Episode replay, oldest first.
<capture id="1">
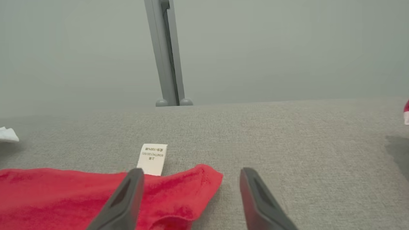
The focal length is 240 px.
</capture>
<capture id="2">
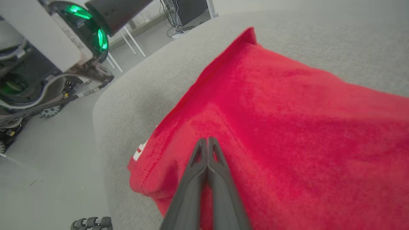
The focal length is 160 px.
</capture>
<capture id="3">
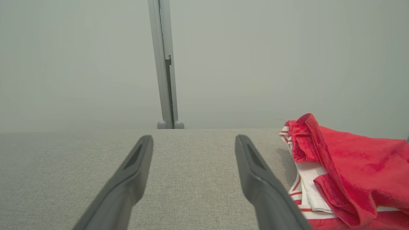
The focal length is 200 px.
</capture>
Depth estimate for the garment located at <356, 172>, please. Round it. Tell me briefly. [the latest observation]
Roughly 28 centimeters from the viewpoint.
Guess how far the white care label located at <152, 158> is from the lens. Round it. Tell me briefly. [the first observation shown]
22 centimeters, roughly.
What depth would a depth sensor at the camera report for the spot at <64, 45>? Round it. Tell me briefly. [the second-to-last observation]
Close to 10 centimeters.
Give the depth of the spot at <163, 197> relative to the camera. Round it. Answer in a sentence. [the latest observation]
It's about 30 centimeters away.
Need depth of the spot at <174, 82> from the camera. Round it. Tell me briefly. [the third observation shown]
79 centimeters or so.
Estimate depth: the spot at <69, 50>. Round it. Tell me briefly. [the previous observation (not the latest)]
10 centimeters, roughly.
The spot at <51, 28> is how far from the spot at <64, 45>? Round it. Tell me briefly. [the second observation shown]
Estimated: 1 centimeter.
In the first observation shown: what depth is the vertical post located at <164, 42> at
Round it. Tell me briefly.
67 centimeters, roughly.
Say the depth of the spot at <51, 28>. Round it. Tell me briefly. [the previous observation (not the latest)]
Close to 9 centimeters.
